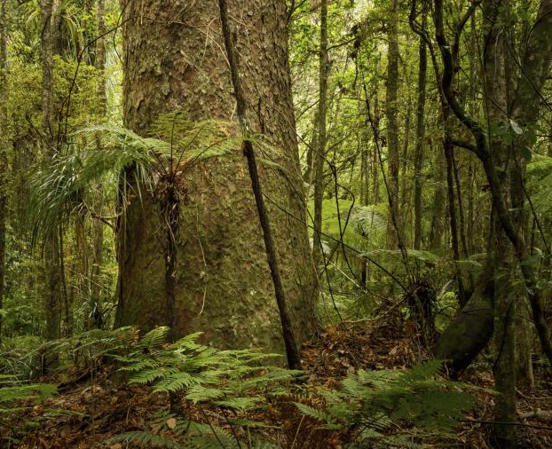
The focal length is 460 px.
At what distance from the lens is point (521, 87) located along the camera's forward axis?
8.65 feet

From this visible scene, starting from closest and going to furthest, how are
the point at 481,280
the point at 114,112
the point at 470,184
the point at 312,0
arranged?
the point at 481,280, the point at 470,184, the point at 312,0, the point at 114,112

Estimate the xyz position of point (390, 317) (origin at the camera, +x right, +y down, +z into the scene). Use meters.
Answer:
(0.97, 0.79, 3.90)

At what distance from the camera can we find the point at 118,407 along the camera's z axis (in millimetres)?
2697

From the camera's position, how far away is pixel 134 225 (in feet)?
11.1

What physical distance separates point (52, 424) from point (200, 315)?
3.50 ft

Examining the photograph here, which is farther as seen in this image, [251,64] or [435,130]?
[435,130]

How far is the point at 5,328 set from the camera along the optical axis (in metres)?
9.51

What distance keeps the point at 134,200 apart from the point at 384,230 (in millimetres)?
5438

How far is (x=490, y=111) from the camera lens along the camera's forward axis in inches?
108

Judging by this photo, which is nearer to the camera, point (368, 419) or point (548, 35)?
point (368, 419)

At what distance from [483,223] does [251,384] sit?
6.31 meters

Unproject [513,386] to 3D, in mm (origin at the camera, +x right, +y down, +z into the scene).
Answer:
(1220, 833, 2350)

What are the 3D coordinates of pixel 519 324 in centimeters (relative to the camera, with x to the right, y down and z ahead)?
(184, 75, 345)

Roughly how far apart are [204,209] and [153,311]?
787 mm

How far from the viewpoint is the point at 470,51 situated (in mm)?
5501

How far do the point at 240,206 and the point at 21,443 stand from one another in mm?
1914

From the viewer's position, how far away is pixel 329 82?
1108 cm

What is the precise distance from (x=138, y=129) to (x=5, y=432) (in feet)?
7.04

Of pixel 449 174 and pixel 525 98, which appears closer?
pixel 525 98

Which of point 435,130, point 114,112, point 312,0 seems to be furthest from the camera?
point 114,112

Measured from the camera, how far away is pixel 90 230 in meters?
3.33

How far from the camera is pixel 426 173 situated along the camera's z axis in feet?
29.3
